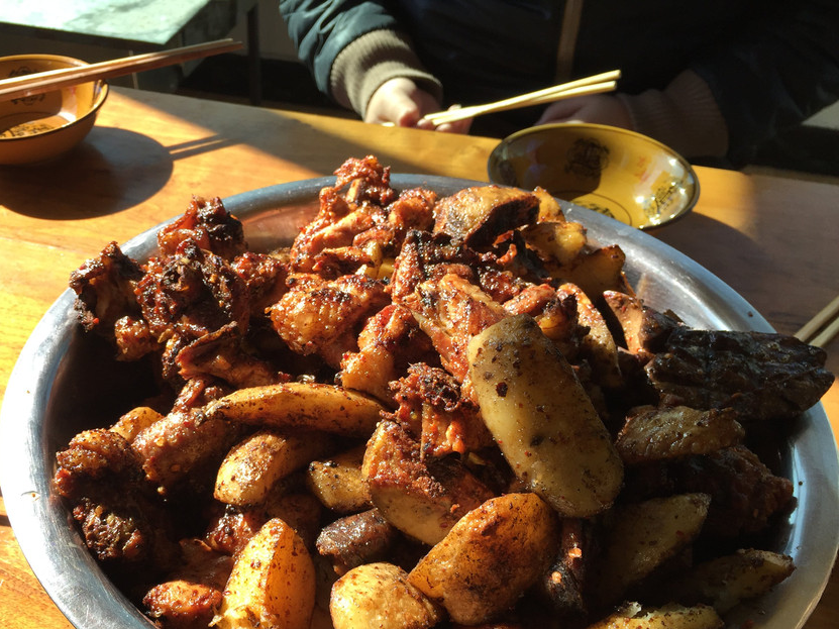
<question>How much is the width of the roasted meat piece at (x=741, y=373)? Answer in a sentence.</question>
<answer>I'd say 1.4 inches.</answer>
<question>How much is the width of the gray sweater cuff at (x=376, y=69)? Answer in a sentence.</question>
<answer>I'd say 3.1 inches.</answer>
<question>Tell me the distance from the viewpoint to the roasted meat piece at (x=741, y=373). Tell me briefly.</question>
<answer>Roughly 14.1 inches from the viewpoint.</answer>
